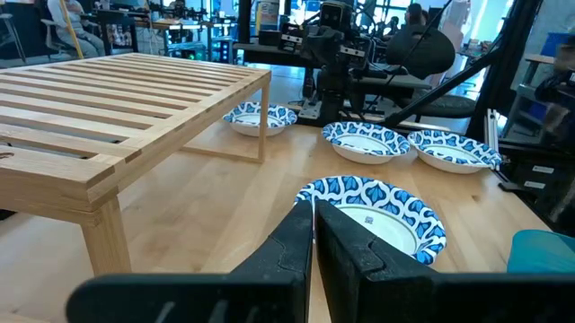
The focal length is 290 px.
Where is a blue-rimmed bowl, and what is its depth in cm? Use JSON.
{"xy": [364, 151], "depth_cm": 57.5}
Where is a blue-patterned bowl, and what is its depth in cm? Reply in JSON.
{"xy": [392, 213], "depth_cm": 40.7}
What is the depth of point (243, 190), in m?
0.465
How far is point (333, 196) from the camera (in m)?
0.422
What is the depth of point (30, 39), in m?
3.374
